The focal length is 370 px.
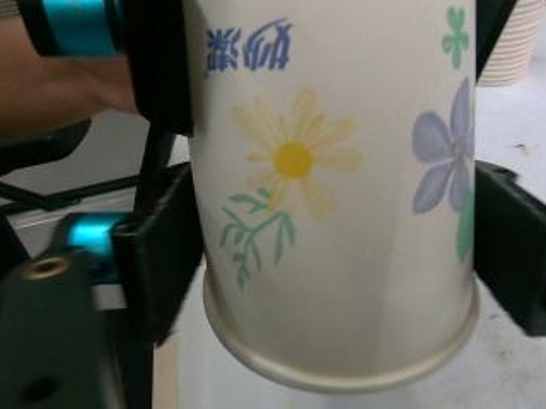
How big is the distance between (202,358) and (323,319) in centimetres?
12.3

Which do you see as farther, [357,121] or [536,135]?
[536,135]

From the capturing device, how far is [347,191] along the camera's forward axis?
0.074 m

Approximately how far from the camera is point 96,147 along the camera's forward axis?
5.956ft

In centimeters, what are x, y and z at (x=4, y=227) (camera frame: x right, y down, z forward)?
(-28.7, 2.5, 41.7)

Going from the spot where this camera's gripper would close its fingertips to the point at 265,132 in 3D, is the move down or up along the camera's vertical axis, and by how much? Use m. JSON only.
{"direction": "up", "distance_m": 0.021}

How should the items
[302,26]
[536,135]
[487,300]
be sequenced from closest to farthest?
[302,26], [487,300], [536,135]

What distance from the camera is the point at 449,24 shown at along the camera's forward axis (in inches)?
2.74

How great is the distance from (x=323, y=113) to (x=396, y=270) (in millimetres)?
37

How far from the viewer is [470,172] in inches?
3.28

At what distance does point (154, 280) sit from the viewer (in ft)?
0.262

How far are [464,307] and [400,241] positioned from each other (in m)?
0.032

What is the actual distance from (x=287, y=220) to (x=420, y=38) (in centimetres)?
4.4

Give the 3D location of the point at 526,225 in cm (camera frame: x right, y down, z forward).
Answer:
(5.6, 0.5, 7.8)

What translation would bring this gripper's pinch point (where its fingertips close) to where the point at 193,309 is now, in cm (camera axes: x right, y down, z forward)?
(-6.1, 5.2, 9.8)

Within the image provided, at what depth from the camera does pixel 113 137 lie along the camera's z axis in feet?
6.151

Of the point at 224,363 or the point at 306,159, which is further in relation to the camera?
the point at 224,363

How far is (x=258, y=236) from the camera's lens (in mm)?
83

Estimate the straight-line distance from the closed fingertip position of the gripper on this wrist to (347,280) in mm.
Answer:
34

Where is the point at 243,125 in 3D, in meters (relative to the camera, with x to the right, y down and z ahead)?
(-0.006, -0.017, 0.078)

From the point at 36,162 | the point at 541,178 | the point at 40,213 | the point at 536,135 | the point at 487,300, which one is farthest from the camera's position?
the point at 40,213

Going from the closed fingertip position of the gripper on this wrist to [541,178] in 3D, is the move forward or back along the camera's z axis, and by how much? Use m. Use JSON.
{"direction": "forward", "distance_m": 0.121}

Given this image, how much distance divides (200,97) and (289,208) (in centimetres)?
3.1

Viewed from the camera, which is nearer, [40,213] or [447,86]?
[447,86]

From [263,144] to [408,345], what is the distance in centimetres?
5.7

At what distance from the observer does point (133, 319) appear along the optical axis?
3.12 inches

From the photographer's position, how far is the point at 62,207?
150.1cm
